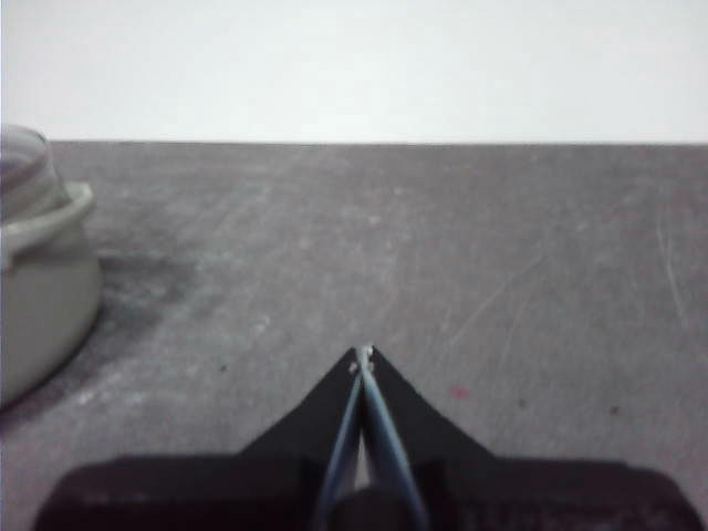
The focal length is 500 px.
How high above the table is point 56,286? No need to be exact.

7 cm

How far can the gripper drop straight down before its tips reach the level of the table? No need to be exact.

14 cm

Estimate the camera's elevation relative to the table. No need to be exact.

23 cm

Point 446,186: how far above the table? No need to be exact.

0 cm

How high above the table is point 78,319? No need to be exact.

4 cm

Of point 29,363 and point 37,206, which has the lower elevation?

Point 29,363

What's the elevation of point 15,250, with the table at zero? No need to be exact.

11 cm

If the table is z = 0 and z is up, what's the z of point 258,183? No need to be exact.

0 cm

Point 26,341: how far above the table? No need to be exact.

5 cm

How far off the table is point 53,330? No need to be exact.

4 cm

